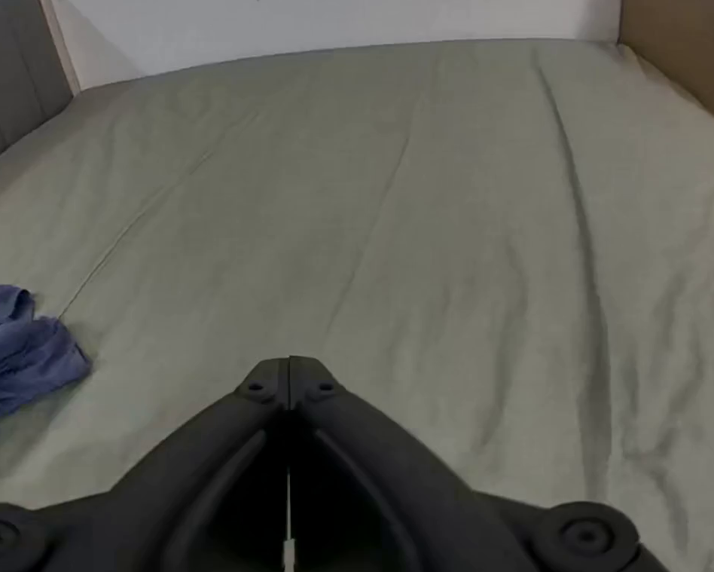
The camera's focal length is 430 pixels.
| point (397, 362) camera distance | 0.321 meters. |
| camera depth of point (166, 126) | 0.667 meters. |
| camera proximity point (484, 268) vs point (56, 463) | Point (56, 463). |
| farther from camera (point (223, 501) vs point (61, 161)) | Point (61, 161). |
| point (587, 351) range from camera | 0.307 meters. |
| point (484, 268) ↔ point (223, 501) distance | 0.340 meters. |
